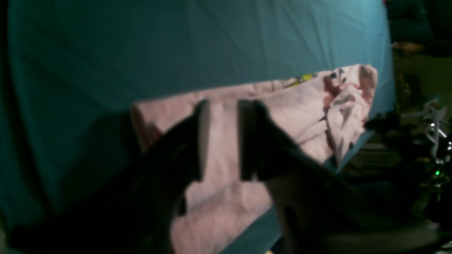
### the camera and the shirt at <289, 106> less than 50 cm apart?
Yes

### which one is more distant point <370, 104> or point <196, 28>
Point <370, 104>

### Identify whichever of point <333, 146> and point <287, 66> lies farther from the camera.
Point <333, 146>

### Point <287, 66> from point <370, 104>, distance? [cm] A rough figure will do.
44 cm

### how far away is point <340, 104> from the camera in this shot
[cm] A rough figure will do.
46 cm

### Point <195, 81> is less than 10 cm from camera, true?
No

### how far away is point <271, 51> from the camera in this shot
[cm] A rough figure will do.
31 cm

